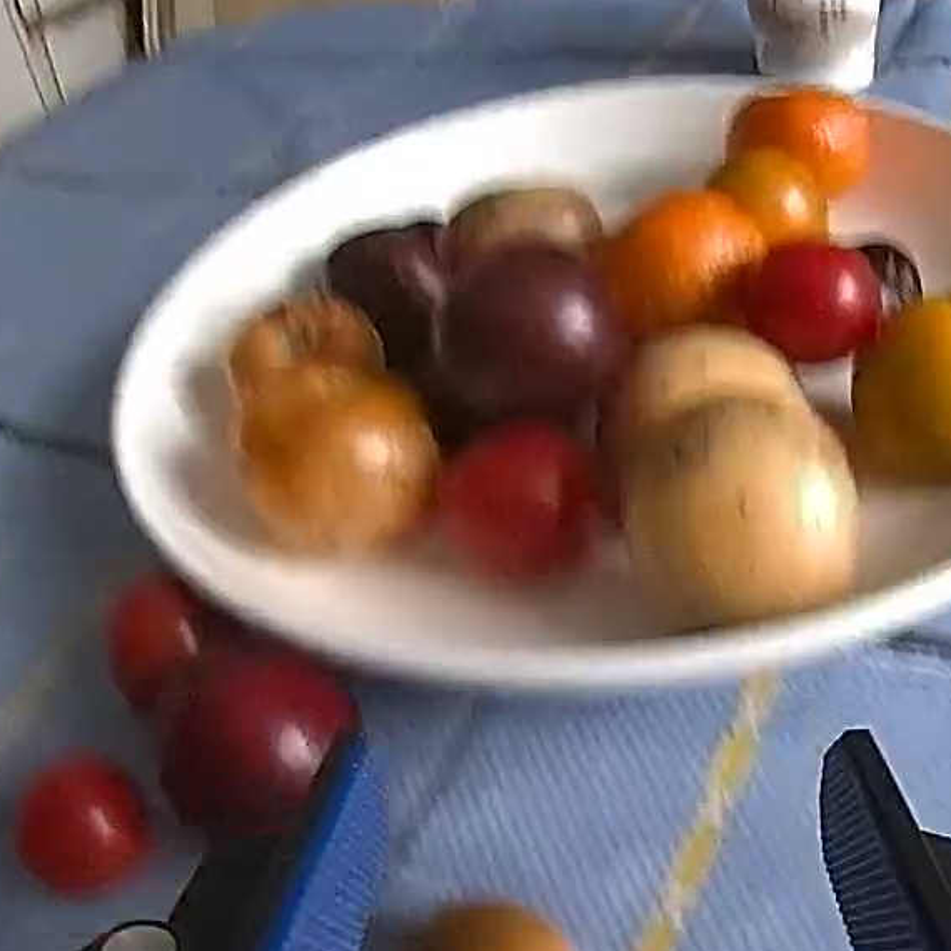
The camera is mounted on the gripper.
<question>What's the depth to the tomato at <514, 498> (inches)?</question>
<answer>Close to 7.8 inches.</answer>
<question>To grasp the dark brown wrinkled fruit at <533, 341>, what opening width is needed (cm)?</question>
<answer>3.8 centimetres wide.</answer>
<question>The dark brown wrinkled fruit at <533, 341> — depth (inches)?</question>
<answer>Roughly 7.8 inches.</answer>
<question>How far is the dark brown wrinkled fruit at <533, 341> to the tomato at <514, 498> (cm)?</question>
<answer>I get 3.1 centimetres.</answer>
